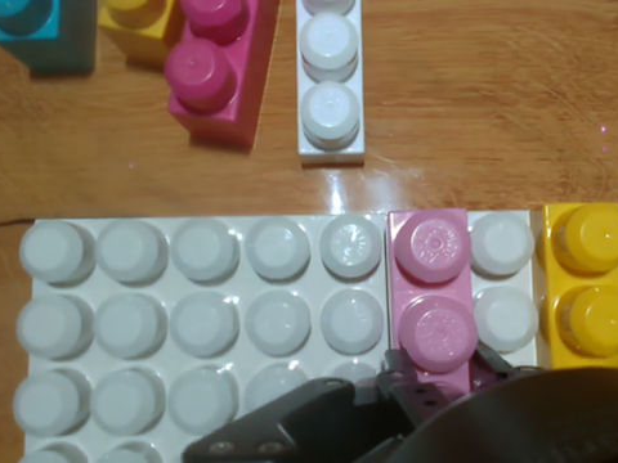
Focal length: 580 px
Prompt: What distance separates the surface at x=152, y=345 from the camera in cm?
Response: Approximately 24.8 cm.

Prompt: What distance separates the yellow brick at pixel x=592, y=288 from the camera in cm?
Response: Approximately 22.2 cm.

Prompt: What distance separates the baseplate at pixel x=193, y=322 from the camera in cm?
Response: Approximately 24.7 cm.

Prompt: What distance separates the surface at x=425, y=239 from the camera in cm?
Response: Approximately 19.7 cm.

Prompt: What distance separates the surface at x=19, y=229 from the camera in cm?
Response: Approximately 29.8 cm.

